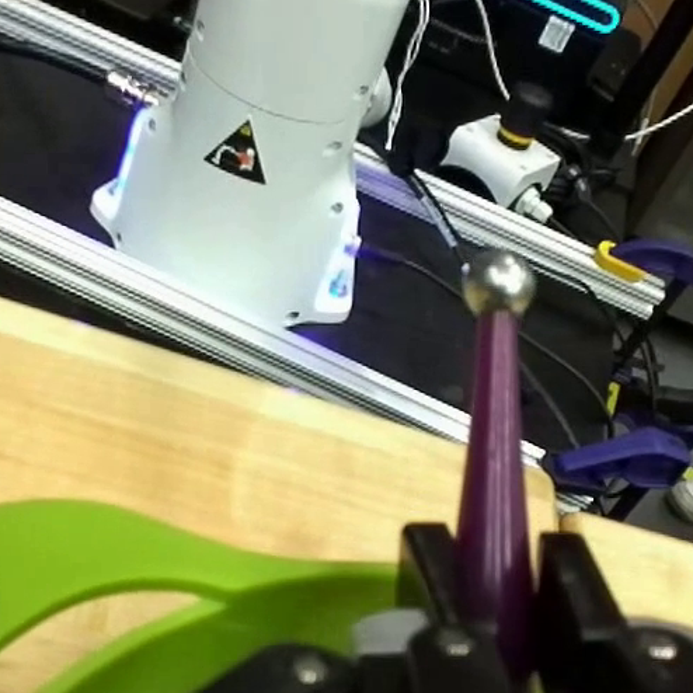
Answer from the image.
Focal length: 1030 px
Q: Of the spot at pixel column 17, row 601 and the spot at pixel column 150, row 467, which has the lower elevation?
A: The spot at pixel column 150, row 467
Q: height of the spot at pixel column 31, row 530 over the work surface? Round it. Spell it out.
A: Three inches
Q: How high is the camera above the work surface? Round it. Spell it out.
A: Nine inches
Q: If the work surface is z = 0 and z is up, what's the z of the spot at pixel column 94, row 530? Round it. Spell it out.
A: Three inches
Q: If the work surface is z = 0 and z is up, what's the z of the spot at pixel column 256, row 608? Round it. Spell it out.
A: Three inches
